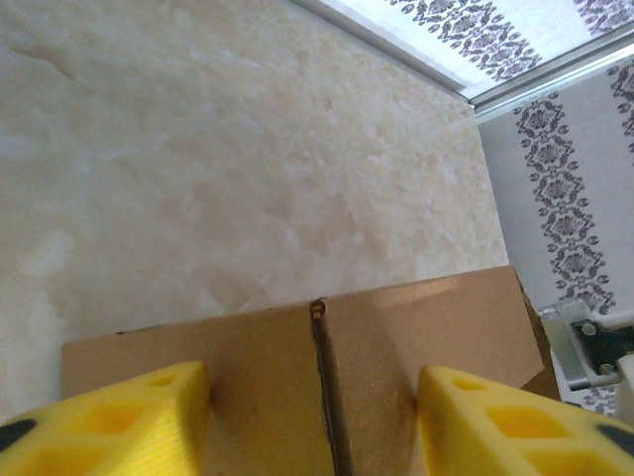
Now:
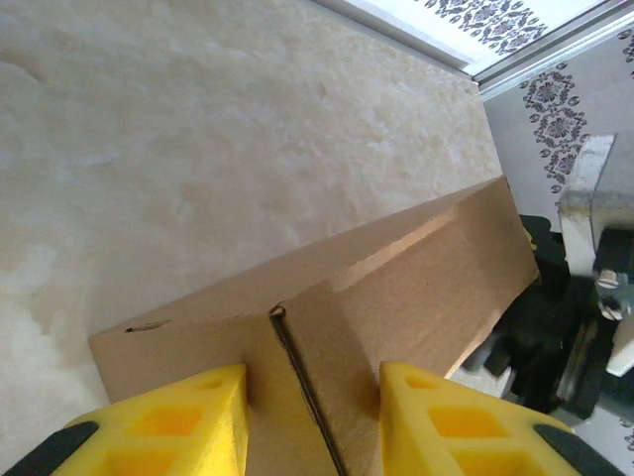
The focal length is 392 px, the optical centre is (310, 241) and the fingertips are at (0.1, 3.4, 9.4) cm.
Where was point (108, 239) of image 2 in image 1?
[122, 231]
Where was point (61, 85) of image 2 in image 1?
[88, 83]
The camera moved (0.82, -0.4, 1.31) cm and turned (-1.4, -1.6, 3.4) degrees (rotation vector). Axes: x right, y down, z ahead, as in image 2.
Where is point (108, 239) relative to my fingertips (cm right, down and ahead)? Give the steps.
Match in image 1: (122, 231)
Lens distortion: small
Without the rotation = (122, 231) rotated by (1.4, 1.6, -3.4) degrees = (135, 232)
Disparity in x = 135 - 108 = 27 px
Pixels from centre = 135 - 310 = -175 px
Depth = (focal length · move right - pixels from centre · move ahead) / disparity = (392 · 0.82 - (-175) · 1.31) / 27 = (321.44 - (-229.25)) / 27 = 550.69 / 27 = 20.4 cm
Right of the camera = (x - centre x) · depth / focal length = (108 - 310) · 20.4 / 392 = -10.5 cm
Down from the camera = (y - centre y) · depth / focal length = (239 - 241) · 20.4 / 392 = -0.1 cm
Offset = (right, down, depth) - fingertips = (-10.5, -0.1, 20.4) - (0.1, 3.4, 9.4) = (-10.6, -3.5, 11.0) cm
Would closing now pinch that exact spot? no
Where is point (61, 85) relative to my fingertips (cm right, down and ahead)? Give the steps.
Match in image 1: (88, 83)
Lens distortion: small
Without the rotation = (88, 83) rotated by (1.4, 1.6, -3.4) degrees = (91, 87)
Disparity in x = 91 - 61 = 30 px
Pixels from centre = 91 - 310 = -219 px
Depth = (focal length · move right - pixels from centre · move ahead) / disparity = (392 · 0.82 - (-219) · 1.31) / 30 = (321.44 - (-286.89)) / 30 = 608.33 / 30 = 20.3 cm
Right of the camera ≈ -13.1 cm
Down from the camera ≈ -8.2 cm
Offset = (right, down, depth) - fingertips = (-13.1, -8.2, 20.3) - (0.1, 3.4, 9.4) = (-13.2, -11.6, 10.9) cm
Would closing now pinch that exact spot? no
